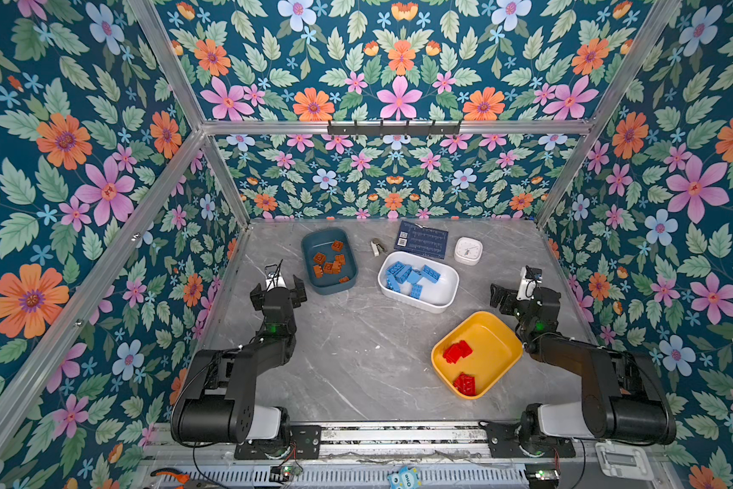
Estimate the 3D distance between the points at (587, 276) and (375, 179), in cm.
77.6
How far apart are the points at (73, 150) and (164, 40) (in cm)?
37.9
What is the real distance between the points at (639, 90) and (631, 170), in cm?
20.2
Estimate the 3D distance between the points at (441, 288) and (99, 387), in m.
0.887
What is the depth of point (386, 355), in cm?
89.2
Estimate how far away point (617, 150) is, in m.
0.882
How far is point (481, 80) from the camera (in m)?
0.853
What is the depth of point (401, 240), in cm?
114.7
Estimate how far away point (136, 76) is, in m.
0.723
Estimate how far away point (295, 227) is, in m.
1.206
